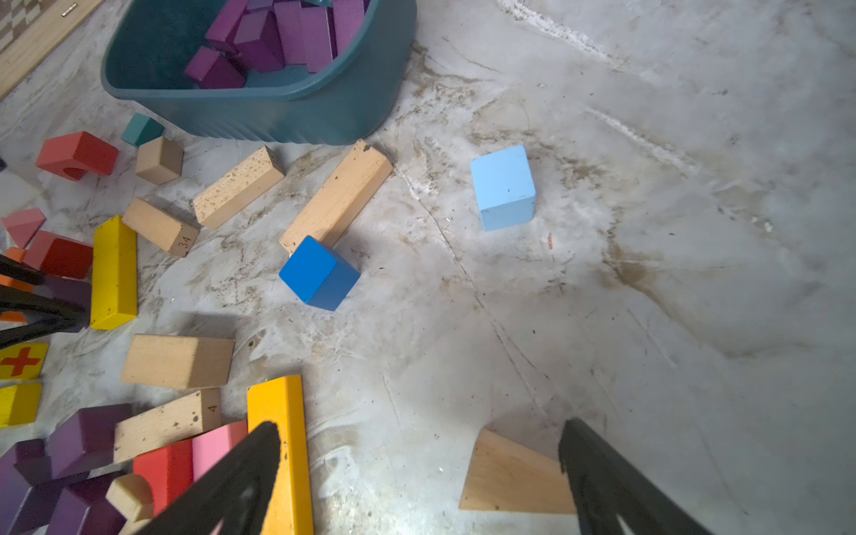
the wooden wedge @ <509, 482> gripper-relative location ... right: 3.5 centimeters, then down: 4.1 centimeters, then forward: 1.0 centimeters
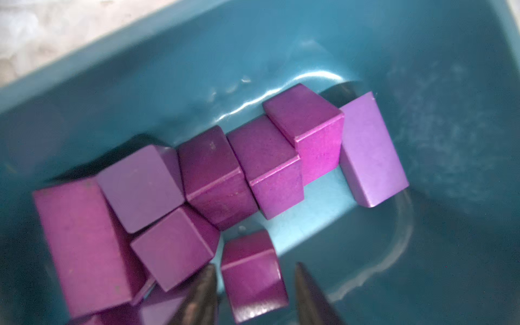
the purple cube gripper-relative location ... left: 0.2 centimeters, then down: 0.0 centimeters, then back: 0.7 centimeters
